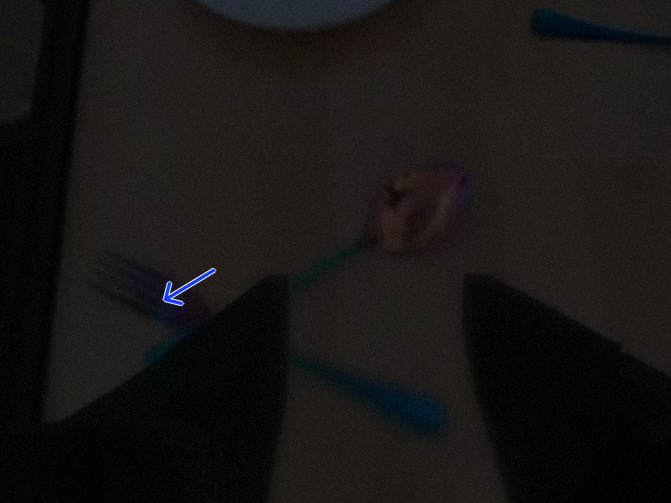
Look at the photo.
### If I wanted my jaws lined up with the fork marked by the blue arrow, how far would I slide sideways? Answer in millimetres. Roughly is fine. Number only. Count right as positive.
-103

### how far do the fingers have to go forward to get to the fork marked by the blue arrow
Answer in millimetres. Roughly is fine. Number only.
196

